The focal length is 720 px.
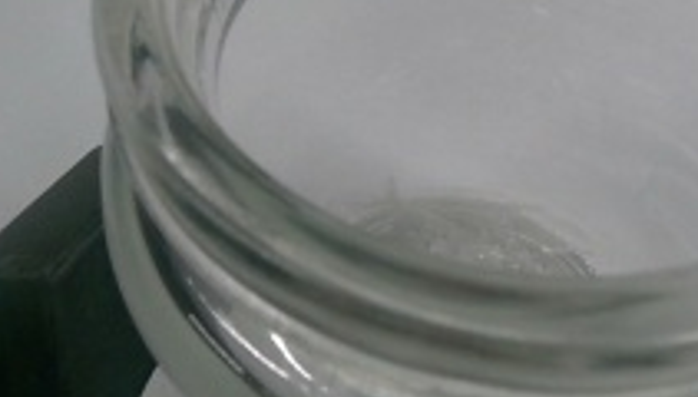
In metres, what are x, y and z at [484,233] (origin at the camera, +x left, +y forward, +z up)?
(-0.031, 0.162, -0.008)

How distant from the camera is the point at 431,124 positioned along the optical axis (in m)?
0.178

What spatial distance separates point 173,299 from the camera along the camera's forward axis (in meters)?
0.075

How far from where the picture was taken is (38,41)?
0.194m

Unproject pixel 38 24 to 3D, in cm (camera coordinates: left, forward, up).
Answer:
(8.4, 19.7, 4.7)

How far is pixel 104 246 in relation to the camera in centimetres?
7.6

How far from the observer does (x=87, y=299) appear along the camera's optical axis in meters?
0.073

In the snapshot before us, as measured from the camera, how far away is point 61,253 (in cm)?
7.0

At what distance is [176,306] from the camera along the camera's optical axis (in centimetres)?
7.5

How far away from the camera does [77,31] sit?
19.5cm

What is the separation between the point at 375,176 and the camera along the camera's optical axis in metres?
0.171
